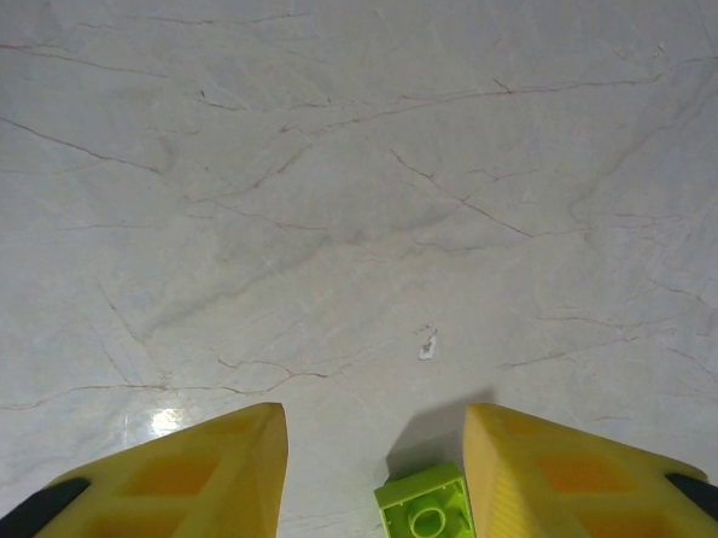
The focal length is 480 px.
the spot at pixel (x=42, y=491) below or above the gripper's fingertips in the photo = below
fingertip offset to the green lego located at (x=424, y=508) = right 1.8 cm, down 8.3 cm, forward 4.1 cm
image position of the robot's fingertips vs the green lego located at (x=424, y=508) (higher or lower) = higher
